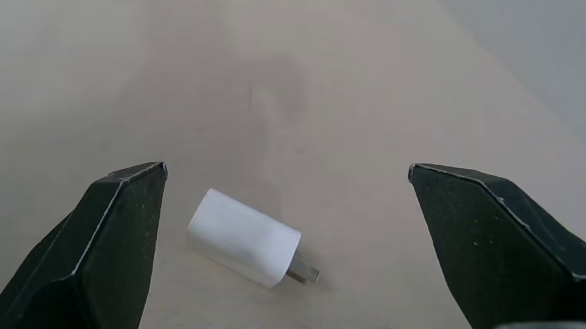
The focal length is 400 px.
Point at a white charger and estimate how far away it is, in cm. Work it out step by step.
Pixel: (252, 243)
Edges: (242, 274), (270, 217)
Size in the image = √((270 - 242)² + (274 - 217)²) = 64 px
Actual size ≈ 2.9 cm
Distance = focal length · actual size / size in the image = 400 · 2.9 / 64 = 18.1 cm
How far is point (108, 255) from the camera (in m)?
0.066
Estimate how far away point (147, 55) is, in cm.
23.3
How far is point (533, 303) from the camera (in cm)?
6.2
